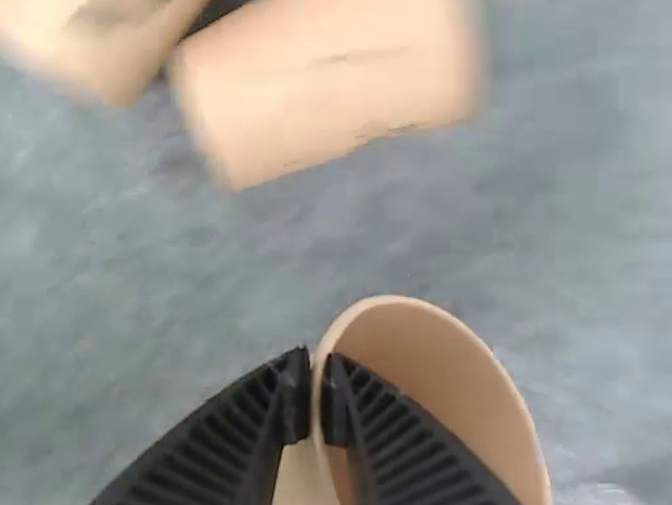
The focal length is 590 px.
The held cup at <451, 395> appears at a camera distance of 19.5 cm.
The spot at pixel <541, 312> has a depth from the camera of 33.7 cm.
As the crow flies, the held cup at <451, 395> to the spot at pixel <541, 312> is 16.3 cm.
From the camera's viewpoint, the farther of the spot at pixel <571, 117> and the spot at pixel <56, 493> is the spot at pixel <571, 117>.
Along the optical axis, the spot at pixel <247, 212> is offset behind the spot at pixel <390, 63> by 6.8 cm.
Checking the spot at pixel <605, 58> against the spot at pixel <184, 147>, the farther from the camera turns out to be the spot at pixel <605, 58>.
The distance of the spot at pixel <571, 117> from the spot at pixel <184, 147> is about 20.2 cm.
